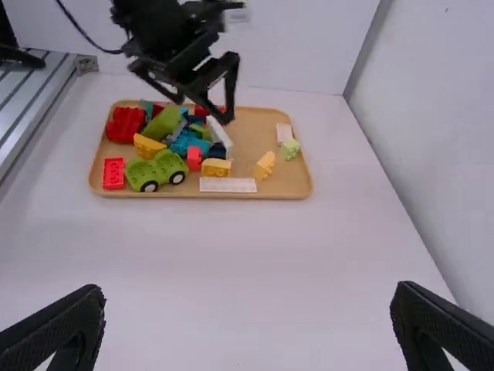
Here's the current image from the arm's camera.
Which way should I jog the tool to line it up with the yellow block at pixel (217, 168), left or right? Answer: Going by the photo, left.
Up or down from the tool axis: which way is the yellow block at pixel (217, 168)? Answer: Move down.
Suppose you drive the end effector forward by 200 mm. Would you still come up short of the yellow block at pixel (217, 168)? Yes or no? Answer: yes
